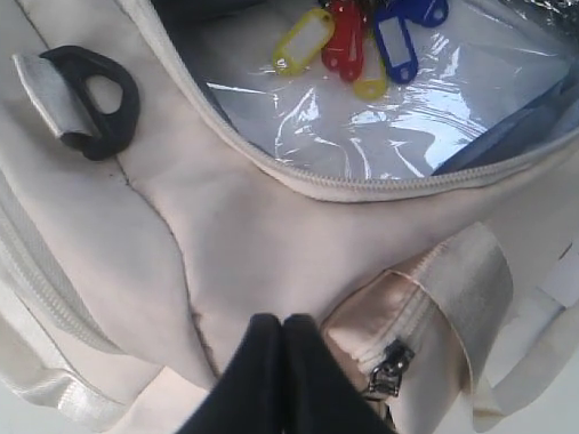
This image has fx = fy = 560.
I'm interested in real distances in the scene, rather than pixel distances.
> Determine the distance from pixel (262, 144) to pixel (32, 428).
19.7cm
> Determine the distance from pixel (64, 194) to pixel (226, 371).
11.3cm
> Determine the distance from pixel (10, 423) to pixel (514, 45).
36.7cm
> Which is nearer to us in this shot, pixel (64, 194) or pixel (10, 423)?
Pixel (64, 194)
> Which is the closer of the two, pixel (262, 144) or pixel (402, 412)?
Pixel (402, 412)
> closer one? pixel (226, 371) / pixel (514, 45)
Pixel (226, 371)
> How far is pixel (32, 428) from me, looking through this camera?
29.8cm
